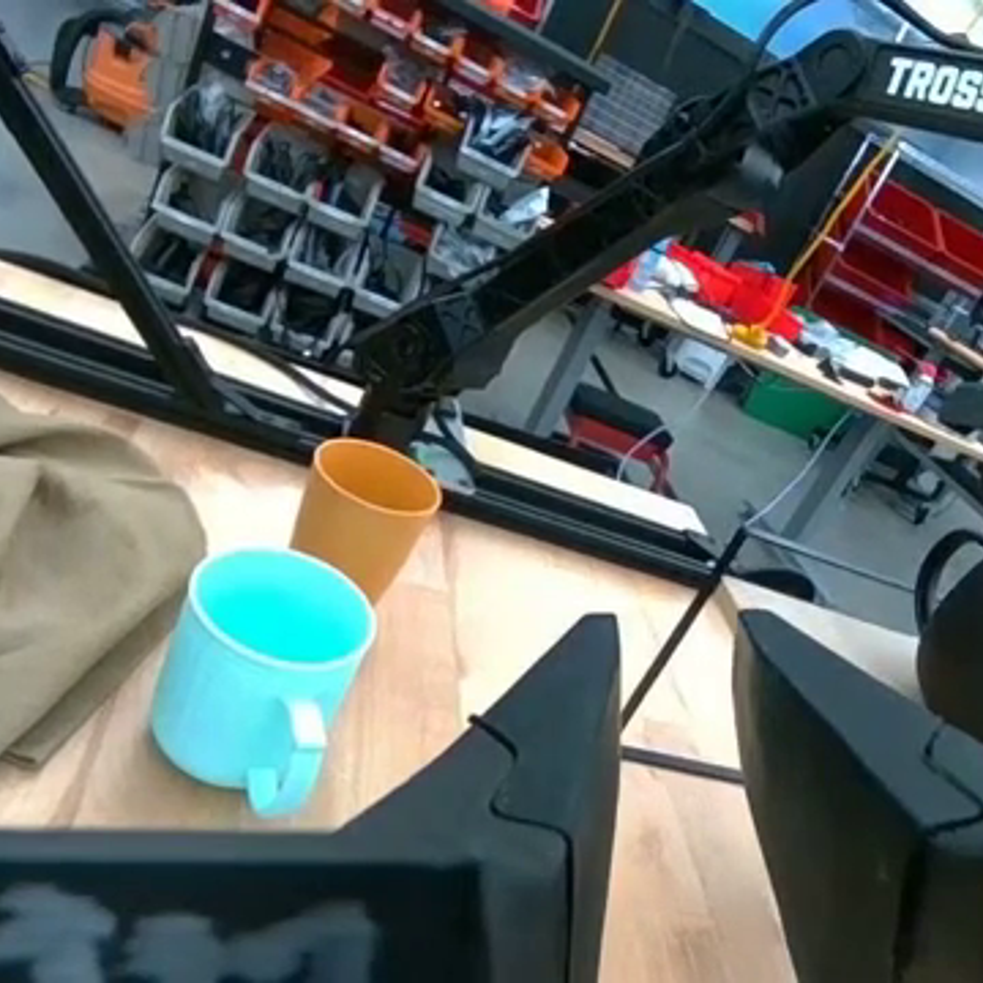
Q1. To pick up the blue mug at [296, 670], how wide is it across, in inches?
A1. 3.0

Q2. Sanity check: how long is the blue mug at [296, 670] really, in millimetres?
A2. 113

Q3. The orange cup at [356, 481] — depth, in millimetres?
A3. 544

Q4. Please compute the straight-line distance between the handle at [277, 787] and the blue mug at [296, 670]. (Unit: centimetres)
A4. 5.2

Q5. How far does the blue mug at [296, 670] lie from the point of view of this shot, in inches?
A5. 14.7

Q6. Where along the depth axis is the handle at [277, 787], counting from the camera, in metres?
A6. 0.377

